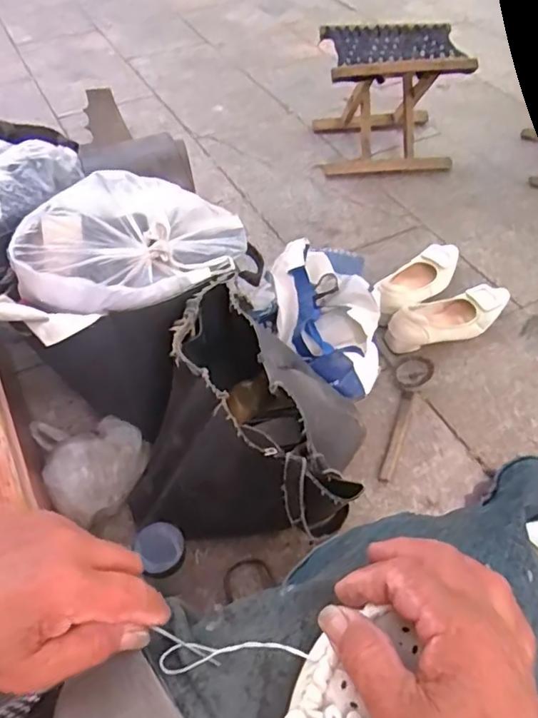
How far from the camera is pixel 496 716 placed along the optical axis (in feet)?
0.646

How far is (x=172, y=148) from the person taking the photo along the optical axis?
1.026 metres

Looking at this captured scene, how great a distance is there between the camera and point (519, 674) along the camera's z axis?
0.215 m

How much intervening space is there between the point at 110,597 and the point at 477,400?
0.722 meters

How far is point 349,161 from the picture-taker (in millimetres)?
1240

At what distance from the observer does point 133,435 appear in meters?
0.744

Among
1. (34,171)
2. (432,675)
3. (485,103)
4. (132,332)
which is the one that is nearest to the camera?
(432,675)

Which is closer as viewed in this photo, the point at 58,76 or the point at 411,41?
the point at 411,41

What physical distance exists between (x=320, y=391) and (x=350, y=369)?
0.445 ft

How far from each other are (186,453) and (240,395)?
0.442ft

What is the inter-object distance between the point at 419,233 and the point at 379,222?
0.270 feet

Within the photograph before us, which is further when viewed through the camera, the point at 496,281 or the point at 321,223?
the point at 321,223

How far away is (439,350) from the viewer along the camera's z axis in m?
0.919

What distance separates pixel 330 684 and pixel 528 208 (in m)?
1.143

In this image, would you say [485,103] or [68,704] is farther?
[485,103]

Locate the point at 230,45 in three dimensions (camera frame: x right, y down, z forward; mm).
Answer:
(-110, -888, 1571)

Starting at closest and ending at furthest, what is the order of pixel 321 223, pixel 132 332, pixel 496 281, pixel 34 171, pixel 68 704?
pixel 68 704, pixel 132 332, pixel 34 171, pixel 496 281, pixel 321 223

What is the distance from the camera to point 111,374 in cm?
71.4

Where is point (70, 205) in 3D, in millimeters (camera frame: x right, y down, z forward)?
(-252, -195, 703)

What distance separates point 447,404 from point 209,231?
444mm

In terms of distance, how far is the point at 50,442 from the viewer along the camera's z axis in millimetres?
772

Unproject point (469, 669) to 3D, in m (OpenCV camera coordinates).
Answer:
(0.076, 0.117, 0.209)

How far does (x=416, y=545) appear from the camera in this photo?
275 millimetres
